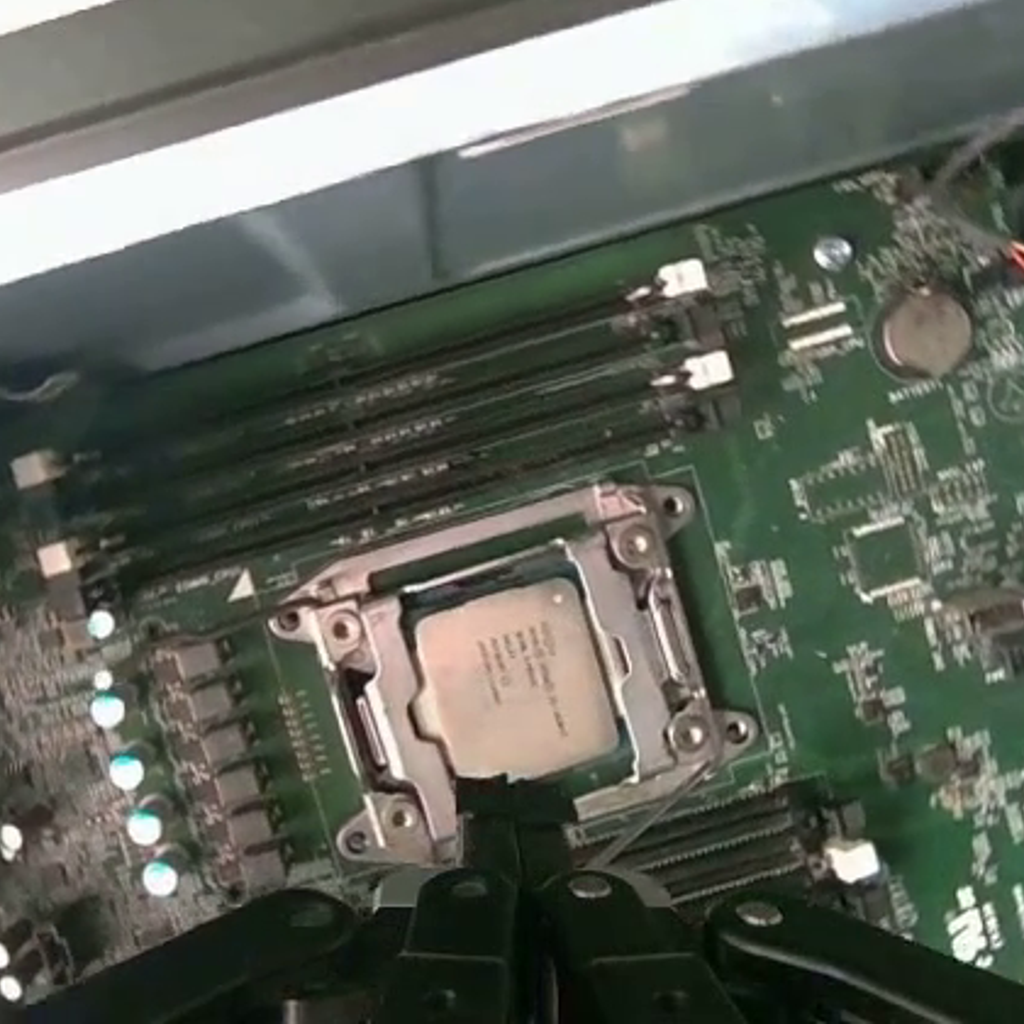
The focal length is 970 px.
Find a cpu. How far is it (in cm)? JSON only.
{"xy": [510, 671], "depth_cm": 22.2}
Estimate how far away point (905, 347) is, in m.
0.222
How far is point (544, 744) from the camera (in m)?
0.223
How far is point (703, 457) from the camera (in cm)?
22.8
